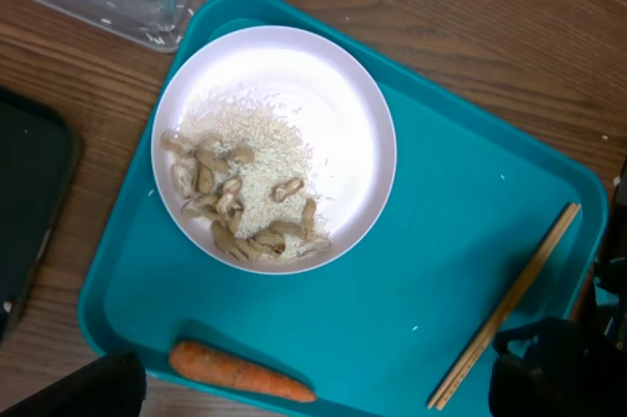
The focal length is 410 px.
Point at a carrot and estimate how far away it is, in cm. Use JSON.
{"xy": [201, 362], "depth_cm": 30.5}
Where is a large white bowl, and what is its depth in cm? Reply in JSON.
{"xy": [276, 60], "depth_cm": 31.0}
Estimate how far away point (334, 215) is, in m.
0.337
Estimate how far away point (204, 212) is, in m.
0.306
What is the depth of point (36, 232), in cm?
29.5
